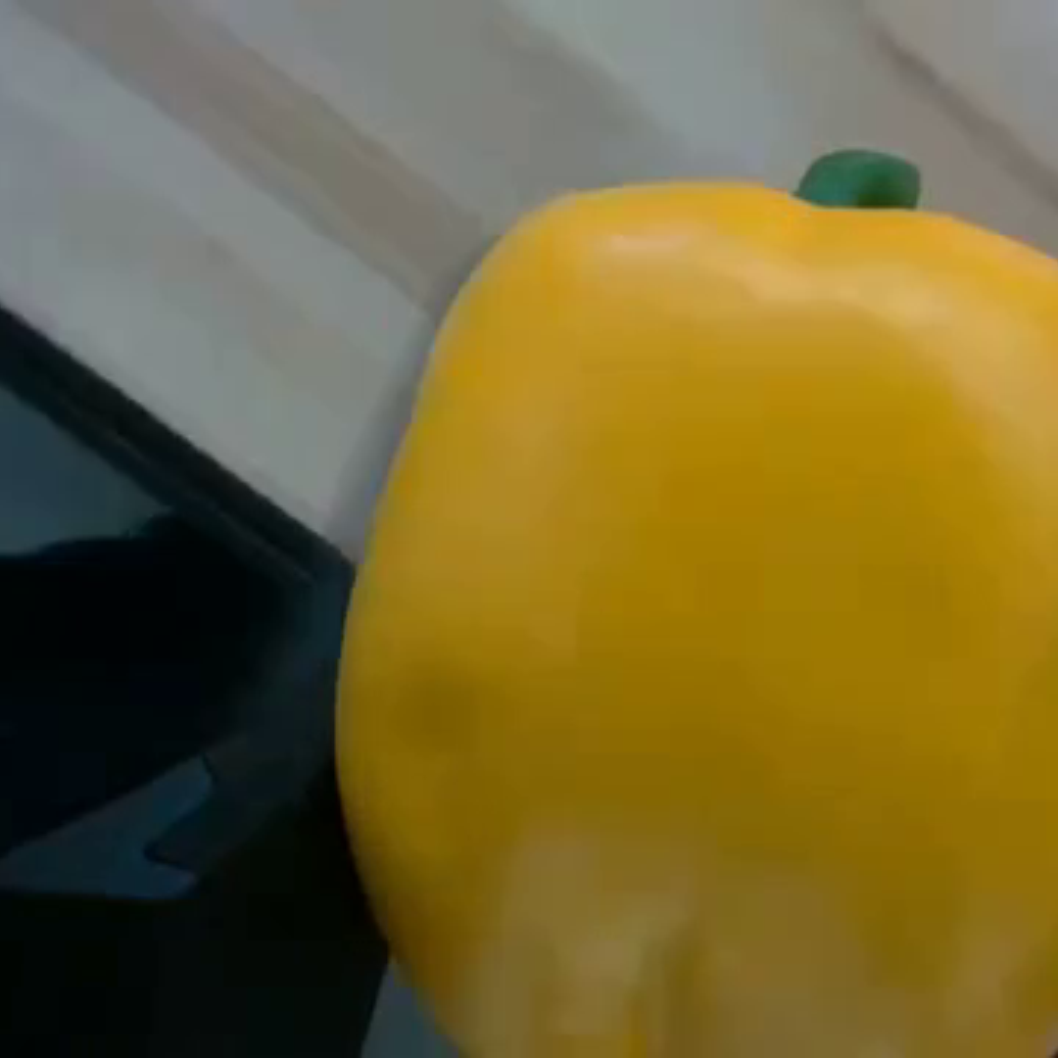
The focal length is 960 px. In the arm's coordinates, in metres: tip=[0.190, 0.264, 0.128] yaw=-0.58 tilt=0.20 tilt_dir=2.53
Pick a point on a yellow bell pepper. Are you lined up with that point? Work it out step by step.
Yellow bell pepper: at (803, 636)
Spot straight below the gripper: (756, 689)
Error right in the picture ≈ 0.006 m
Error up in the picture ≈ 0.027 m
Picture right, in the arm's axes = (cos(yaw), sin(yaw)) = (cos(-0.58), sin(-0.58)) = (0.836, -0.548)
Picture up, in the arm's axes = (-sin(yaw), cos(yaw)) = (0.548, 0.836)
Move = error right · picture right + error up · picture up = 0.006 · (0.836, -0.548) + 0.027 · (0.548, 0.836) = (0.020, 0.019) m
Target = tip + move = (0.190, 0.264) + (0.020, 0.019) = (0.210, 0.283) m
Length of the move = √(0.020² + 0.019²) = 0.028 m
Lined up (within 0.02 m)? 0.028 ≥ 0.02, so no
